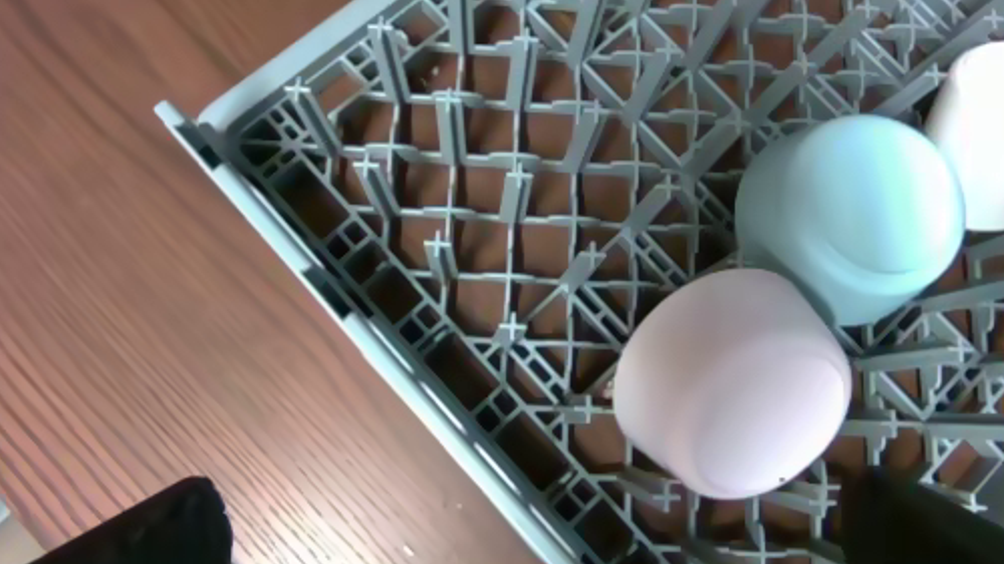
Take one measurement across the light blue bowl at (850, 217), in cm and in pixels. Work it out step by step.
Actual size ≈ 11.0 cm
Opposite edges: (769, 145), (939, 275)
Apparent size = √((939 - 769)² + (275 - 145)²) = 214 px
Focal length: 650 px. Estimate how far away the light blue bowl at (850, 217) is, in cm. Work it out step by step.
Depth = focal length × actual size / apparent size = 650 × 11.0 / 214 = 33.4 cm
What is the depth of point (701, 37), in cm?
43.0
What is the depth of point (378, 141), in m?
0.41
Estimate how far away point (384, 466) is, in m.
0.38
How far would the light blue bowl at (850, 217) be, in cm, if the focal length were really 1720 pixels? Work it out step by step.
Depth = focal length × actual size / apparent size = 1720 × 11.0 / 214 = 88.4 cm
